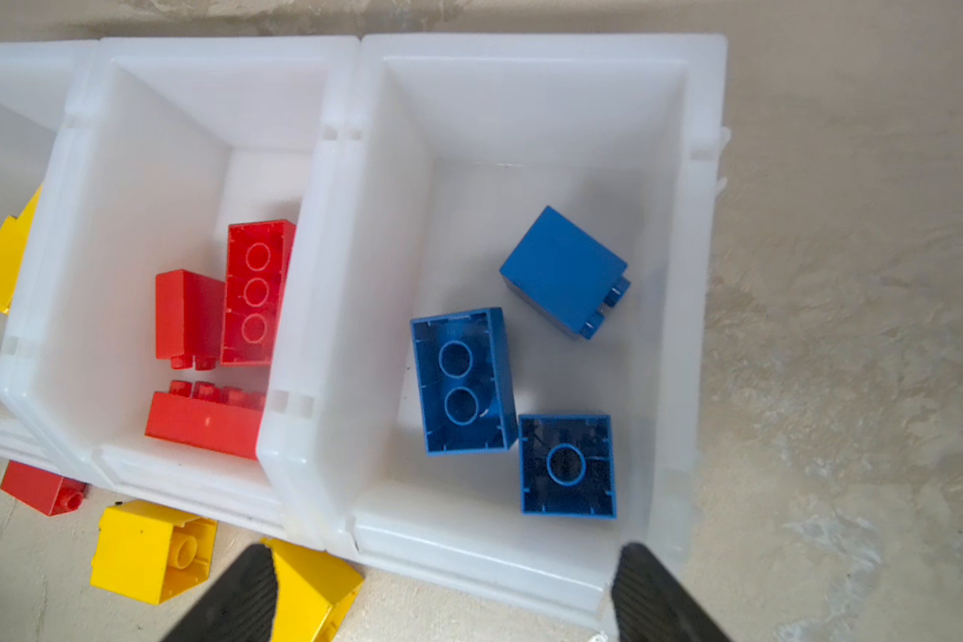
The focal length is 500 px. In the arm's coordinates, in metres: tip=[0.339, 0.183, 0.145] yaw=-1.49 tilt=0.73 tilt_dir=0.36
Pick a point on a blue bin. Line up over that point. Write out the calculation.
Blue bin: at (543, 49)
Spot straight below the gripper: (519, 496)
Offset right in the image ≈ 0.020 m
Offset up in the image ≈ 0.138 m
Image right, in the arm's axes = (cos(yaw), sin(yaw)) = (cos(-1.49), sin(-1.49)) = (0.081, -0.997)
Image up, in the arm's axes = (-sin(yaw), cos(yaw)) = (0.997, 0.081)
Move = offset right * image right + offset up * image up = 0.020 * (0.081, -0.997) + 0.138 * (0.997, 0.081) = (0.139, -0.009) m
Target = tip + move = (0.339, 0.183) + (0.139, -0.009) = (0.478, 0.174) m
Length of the move = sqrt(0.139^2 + (-0.009)^2) = 0.139 m
Lined up already (within 0.02 m)? 0.139 >= 0.02, so no
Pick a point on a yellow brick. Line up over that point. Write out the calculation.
Yellow brick: at (7, 257)
Spot straight below the gripper: (519, 496)
Offset right in the image ≈ -0.269 m
Offset up in the image ≈ 0.108 m
Image right, in the arm's axes = (cos(yaw), sin(yaw)) = (cos(-1.49), sin(-1.49)) = (0.081, -0.997)
Image up, in the arm's axes = (-sin(yaw), cos(yaw)) = (0.997, 0.081)
Move = offset right * image right + offset up * image up = -0.269 * (0.081, -0.997) + 0.108 * (0.997, 0.081) = (0.086, 0.277) m
Target = tip + move = (0.339, 0.183) + (0.086, 0.277) = (0.425, 0.460) m
Length of the move = sqrt(0.086^2 + 0.277^2) = 0.290 m
Lined up already (within 0.02 m)? 0.290 >= 0.02, so no
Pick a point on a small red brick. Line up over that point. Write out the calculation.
Small red brick: at (42, 487)
Spot straight below the gripper: (519, 496)
Offset right in the image ≈ -0.246 m
Offset up in the image ≈ -0.003 m
Image right, in the arm's axes = (cos(yaw), sin(yaw)) = (cos(-1.49), sin(-1.49)) = (0.081, -0.997)
Image up, in the arm's axes = (-sin(yaw), cos(yaw)) = (0.997, 0.081)
Move = offset right * image right + offset up * image up = -0.246 * (0.081, -0.997) + (-0.003) * (0.997, 0.081) = (-0.023, 0.245) m
Target = tip + move = (0.339, 0.183) + (-0.023, 0.245) = (0.316, 0.428) m
Length of the move = sqrt((-0.023)^2 + 0.245^2) = 0.246 m
Lined up already (within 0.02 m)? 0.246 >= 0.02, so no
